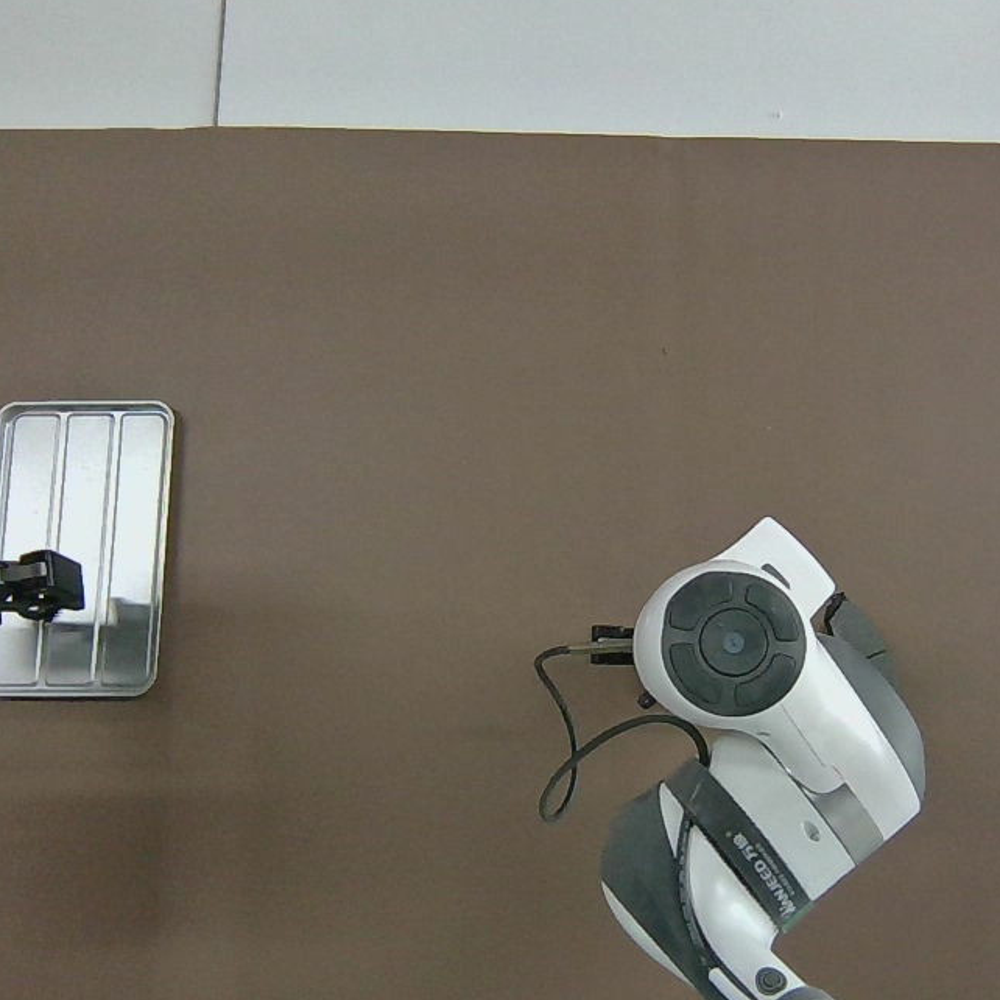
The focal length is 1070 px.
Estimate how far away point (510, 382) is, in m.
0.896
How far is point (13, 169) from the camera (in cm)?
92.8
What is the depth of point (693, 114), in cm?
93.5
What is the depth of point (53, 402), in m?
0.890
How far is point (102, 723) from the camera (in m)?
0.852
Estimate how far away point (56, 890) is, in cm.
82.4
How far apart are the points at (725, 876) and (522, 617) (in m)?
0.392
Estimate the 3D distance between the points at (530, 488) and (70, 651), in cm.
38.8
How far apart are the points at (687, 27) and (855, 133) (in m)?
0.179
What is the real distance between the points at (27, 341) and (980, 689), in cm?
84.4
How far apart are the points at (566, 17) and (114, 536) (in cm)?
59.3
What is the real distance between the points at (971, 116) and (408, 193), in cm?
49.6
